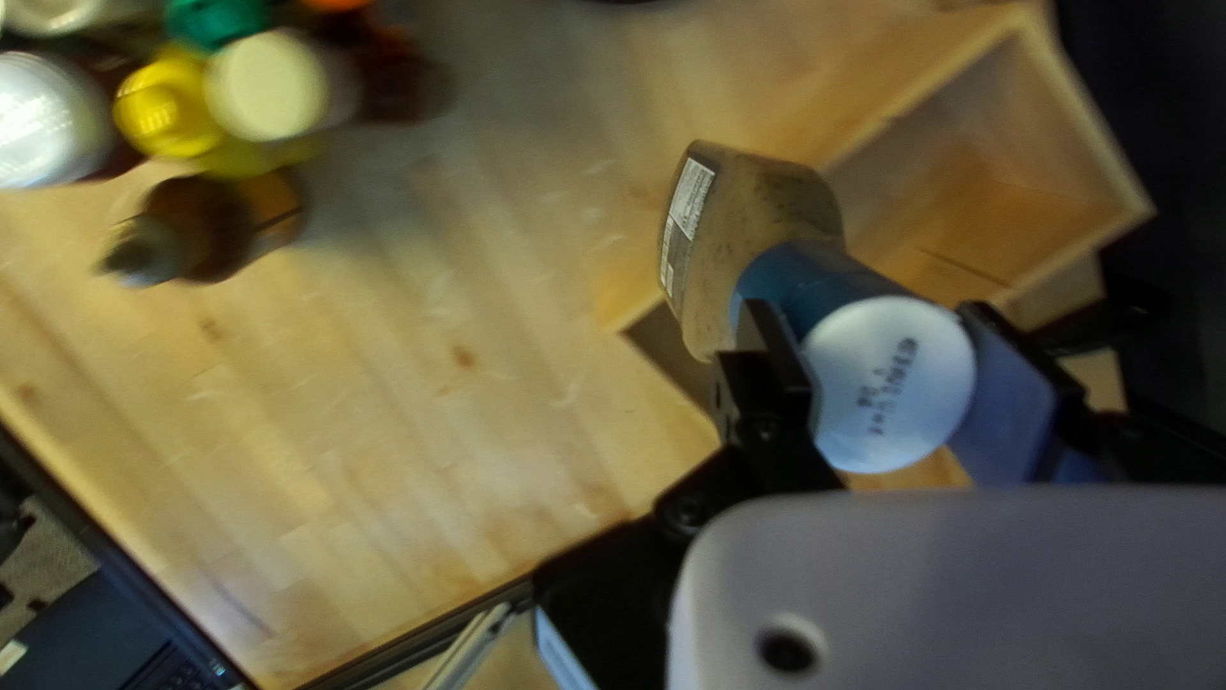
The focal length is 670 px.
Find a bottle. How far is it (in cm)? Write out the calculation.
Pixel: (168, 125)
Endpoints: (132, 73), (262, 174)
Size in pixels = √((262 − 132)² + (174 − 73)²) = 165 px
Real size ≈ 7.4 cm
Distance = focal length × real size ÷ size in pixels = 670 × 7.4 ÷ 165 = 30.0 cm
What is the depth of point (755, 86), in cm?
44.4
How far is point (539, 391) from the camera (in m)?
0.507
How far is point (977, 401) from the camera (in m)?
0.144
